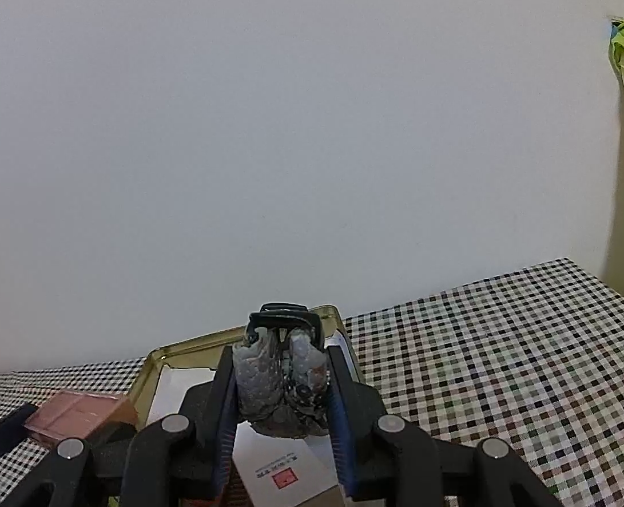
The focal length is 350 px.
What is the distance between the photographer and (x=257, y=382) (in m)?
0.099

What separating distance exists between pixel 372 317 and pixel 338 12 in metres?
0.396

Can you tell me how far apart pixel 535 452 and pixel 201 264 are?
1.488 feet

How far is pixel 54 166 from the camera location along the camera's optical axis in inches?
16.71

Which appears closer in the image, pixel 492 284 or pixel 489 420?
pixel 489 420

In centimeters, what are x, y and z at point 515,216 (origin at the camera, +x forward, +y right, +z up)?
(43.1, 28.3, 5.1)

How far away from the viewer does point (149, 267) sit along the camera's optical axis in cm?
48.0

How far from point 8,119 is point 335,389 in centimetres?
63.5

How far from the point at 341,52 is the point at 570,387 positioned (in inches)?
16.97

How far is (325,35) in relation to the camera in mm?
361

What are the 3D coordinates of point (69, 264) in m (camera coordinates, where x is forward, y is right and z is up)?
(0.478, -0.391, -0.016)

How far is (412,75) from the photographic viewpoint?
0.371m

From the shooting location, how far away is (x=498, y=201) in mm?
423

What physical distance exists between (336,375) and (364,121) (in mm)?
360

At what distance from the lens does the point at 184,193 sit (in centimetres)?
44.4

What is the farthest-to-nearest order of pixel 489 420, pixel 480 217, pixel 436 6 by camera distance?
pixel 480 217 → pixel 436 6 → pixel 489 420

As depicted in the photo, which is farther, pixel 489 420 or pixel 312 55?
pixel 312 55

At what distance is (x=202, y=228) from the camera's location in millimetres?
460

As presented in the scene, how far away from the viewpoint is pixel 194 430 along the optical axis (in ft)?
0.237

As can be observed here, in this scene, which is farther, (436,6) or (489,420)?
(436,6)

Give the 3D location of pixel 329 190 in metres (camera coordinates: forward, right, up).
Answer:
(0.435, 0.022, 0.078)

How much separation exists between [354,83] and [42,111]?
18.20 inches

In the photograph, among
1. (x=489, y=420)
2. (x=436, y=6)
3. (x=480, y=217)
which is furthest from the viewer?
(x=480, y=217)
